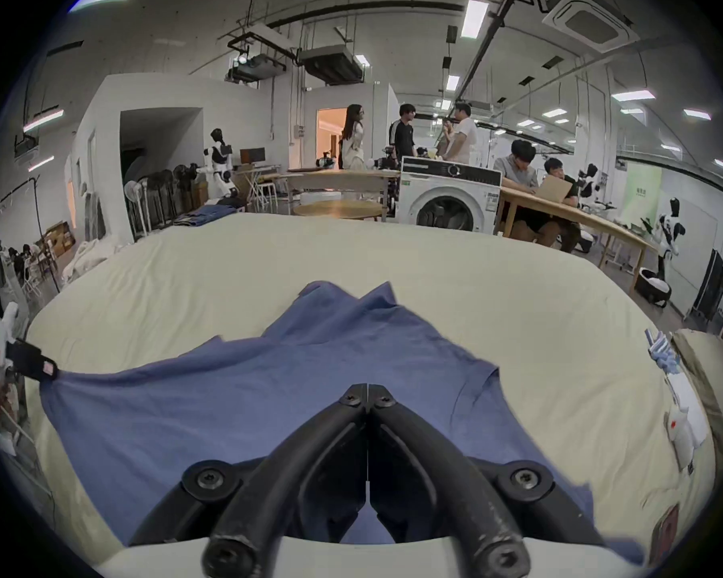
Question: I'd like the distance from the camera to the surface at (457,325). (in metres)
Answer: 0.332

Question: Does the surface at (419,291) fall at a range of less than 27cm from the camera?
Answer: Nope.

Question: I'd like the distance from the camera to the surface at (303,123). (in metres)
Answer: 5.123

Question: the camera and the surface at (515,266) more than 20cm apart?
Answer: Yep.

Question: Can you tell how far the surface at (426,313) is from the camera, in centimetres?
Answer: 35.7

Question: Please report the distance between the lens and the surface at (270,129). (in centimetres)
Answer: 478.3

